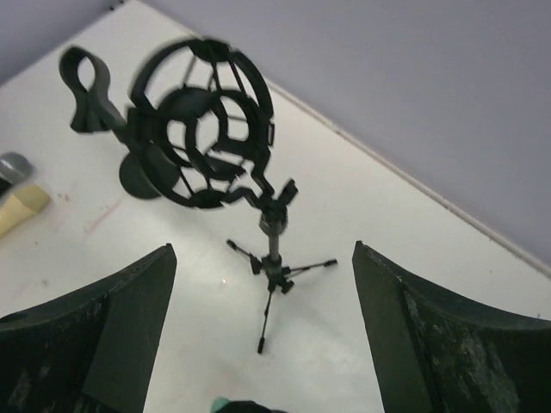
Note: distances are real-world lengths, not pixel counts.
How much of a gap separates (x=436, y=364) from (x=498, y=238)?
59.9 cm

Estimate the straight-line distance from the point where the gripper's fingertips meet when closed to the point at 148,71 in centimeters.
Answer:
10.9

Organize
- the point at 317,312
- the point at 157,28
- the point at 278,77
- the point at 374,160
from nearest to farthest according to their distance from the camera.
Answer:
1. the point at 317,312
2. the point at 374,160
3. the point at 278,77
4. the point at 157,28

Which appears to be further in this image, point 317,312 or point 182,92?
point 317,312

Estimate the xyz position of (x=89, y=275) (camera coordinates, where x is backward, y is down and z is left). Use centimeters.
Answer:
(-54.5, 11.0, 30.6)

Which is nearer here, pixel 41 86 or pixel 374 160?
pixel 374 160

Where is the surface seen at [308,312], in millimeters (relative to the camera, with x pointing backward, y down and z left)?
(-523, 162, -48)

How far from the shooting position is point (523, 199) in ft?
1.611

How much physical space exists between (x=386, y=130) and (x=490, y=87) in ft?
0.628

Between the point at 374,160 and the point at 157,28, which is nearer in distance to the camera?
the point at 374,160

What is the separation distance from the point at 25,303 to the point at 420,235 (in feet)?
2.136

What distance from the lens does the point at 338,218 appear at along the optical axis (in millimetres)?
582

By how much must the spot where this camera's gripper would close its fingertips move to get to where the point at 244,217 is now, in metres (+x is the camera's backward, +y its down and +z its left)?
(-0.435, -0.004, 0.051)

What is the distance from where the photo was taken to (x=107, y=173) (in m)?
0.617

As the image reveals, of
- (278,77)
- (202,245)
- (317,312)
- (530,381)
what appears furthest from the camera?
(278,77)

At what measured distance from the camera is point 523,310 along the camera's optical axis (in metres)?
0.524

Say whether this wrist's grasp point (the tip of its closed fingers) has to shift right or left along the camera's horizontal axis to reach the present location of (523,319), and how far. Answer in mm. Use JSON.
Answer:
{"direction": "right", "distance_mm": 57}

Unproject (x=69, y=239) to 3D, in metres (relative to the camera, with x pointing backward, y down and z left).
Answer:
(-0.568, 0.053, 0.354)

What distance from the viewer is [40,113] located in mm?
669

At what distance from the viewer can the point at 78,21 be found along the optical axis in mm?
787

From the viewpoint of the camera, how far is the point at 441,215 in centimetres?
58.4

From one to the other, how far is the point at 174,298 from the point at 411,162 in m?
0.463

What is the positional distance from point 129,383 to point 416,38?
47.0 centimetres

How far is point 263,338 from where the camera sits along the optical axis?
1.654 feet

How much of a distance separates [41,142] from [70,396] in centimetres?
72.0

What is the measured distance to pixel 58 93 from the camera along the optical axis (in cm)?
68.7

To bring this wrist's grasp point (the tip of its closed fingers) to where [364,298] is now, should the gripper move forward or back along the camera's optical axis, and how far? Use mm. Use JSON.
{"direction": "back", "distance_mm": 18}
